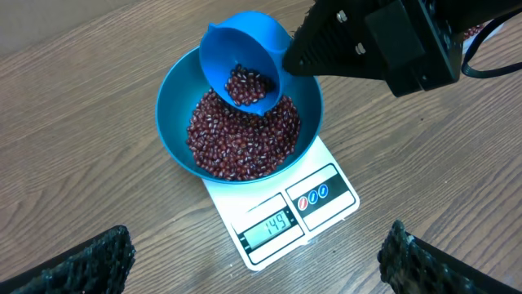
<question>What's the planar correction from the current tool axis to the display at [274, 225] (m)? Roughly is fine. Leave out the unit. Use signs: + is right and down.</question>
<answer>[0.01, 0.14]</answer>
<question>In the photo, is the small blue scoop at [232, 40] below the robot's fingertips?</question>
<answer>no</answer>
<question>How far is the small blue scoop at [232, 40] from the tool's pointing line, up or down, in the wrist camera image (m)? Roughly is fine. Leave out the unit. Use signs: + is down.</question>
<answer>-0.05</answer>
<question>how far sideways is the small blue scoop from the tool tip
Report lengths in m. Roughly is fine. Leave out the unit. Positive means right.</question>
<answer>-0.03</answer>
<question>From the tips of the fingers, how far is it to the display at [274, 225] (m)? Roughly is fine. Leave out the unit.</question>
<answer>0.22</answer>
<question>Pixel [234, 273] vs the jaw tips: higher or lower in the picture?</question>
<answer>lower</answer>
